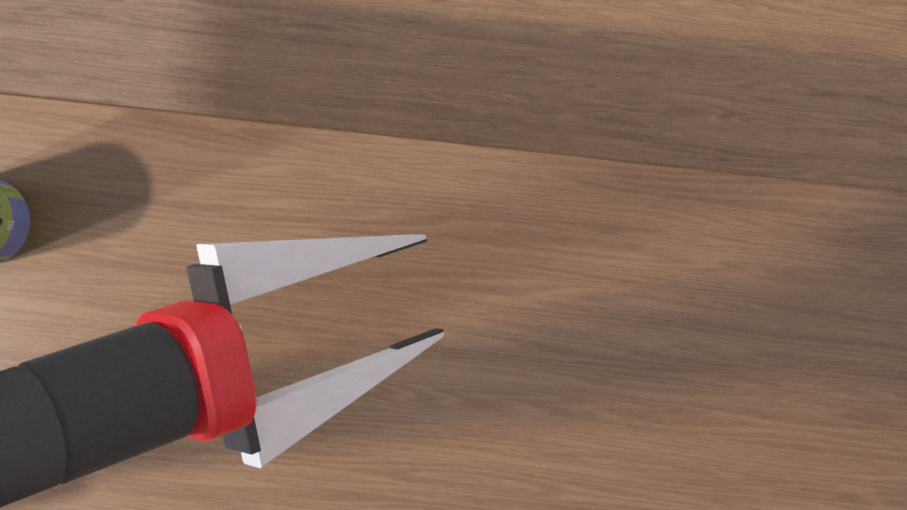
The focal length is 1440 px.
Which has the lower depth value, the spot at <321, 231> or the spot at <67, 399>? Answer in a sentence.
The spot at <67, 399> is the nearer one.

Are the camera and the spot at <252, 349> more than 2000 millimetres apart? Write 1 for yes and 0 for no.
0

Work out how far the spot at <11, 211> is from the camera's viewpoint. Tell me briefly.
Roughly 1036 millimetres from the viewpoint.

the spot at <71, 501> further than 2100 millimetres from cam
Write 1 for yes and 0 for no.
0

